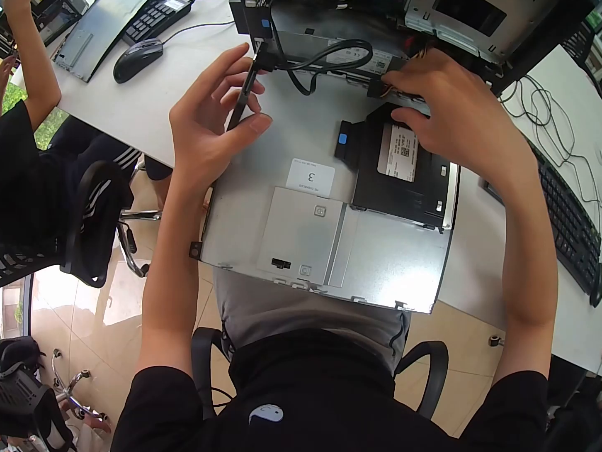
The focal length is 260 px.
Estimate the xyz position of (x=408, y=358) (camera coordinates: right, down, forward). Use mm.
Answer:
(297, 364, 583)

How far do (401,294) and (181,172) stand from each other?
0.905 feet

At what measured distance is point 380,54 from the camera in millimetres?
238

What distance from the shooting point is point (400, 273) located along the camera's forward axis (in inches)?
10.94

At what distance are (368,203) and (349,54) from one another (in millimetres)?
179

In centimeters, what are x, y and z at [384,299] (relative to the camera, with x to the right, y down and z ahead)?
(9.7, 8.5, 27.5)

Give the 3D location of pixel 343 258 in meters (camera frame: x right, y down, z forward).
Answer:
(0.046, 0.035, 0.271)

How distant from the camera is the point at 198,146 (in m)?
0.207

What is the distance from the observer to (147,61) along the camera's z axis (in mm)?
303

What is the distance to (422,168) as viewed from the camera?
0.858ft

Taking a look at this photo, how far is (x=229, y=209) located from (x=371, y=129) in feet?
0.608

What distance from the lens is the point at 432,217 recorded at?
0.258 meters

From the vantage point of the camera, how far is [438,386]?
425mm

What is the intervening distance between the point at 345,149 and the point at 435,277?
188mm

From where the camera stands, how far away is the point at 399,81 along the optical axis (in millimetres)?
197

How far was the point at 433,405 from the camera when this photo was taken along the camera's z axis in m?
0.416
